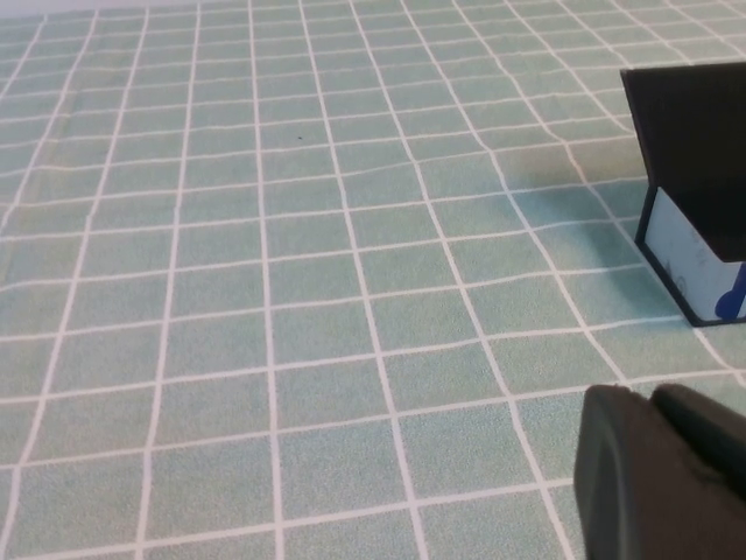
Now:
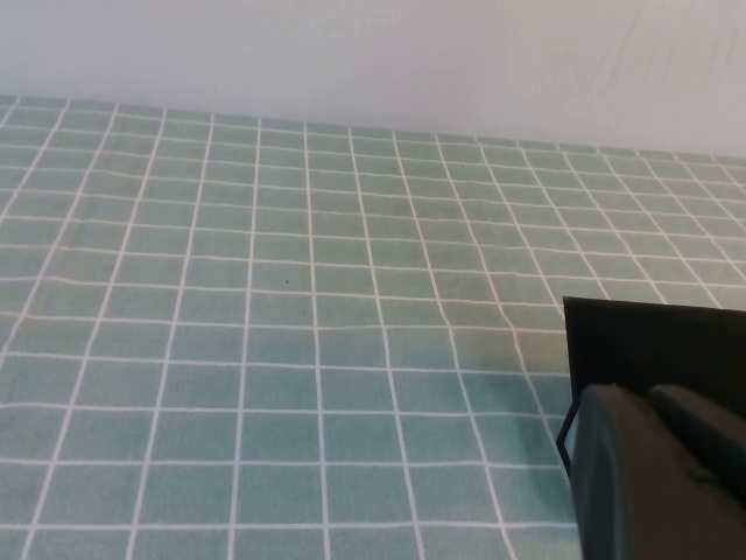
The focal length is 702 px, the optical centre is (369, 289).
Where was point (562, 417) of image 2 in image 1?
[637, 217]
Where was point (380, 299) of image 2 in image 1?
[407, 139]
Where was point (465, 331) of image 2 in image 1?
[509, 153]
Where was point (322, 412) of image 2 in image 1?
[357, 250]
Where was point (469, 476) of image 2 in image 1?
[537, 287]
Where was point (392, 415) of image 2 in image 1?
[438, 243]
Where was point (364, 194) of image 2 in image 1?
[374, 49]
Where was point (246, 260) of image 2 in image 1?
[252, 125]
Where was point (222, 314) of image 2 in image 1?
[232, 176]
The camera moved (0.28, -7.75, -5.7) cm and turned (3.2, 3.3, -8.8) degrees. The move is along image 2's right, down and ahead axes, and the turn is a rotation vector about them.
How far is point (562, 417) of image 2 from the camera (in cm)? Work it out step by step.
Same point in image 1: (637, 217)
Lens distortion: small
With the camera's turn undone = (637, 217) rotated by (-3.2, -3.3, 8.8) degrees = (596, 295)
Disparity in y = 295 − 417 = -122 px
Pixels from centre = 295 − 289 = 6 px
Depth = (focal length × move down − pixels from centre × move ahead) / disparity = (702 × (-7.75) − 6 × (-5.7)) / (-122) = (-5440.5 − (-34.2)) / (-122) = -5406.3 / (-122) = 44.3 cm
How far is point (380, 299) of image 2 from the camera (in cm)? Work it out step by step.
Same point in image 1: (407, 139)
Lens distortion: small
With the camera's turn undone = (407, 139) rotated by (-3.2, -3.3, 8.8) degrees = (386, 184)
Disparity in y = 184 − 299 = -115 px
Pixels from centre = 184 − 289 = -105 px
Depth = (focal length × move down − pixels from centre × move ahead) / disparity = (702 × (-7.75) − (-105) × (-5.7)) / (-115) = (-5440.5 − 598.5) / (-115) = -6039 / (-115) = 52.5 cm
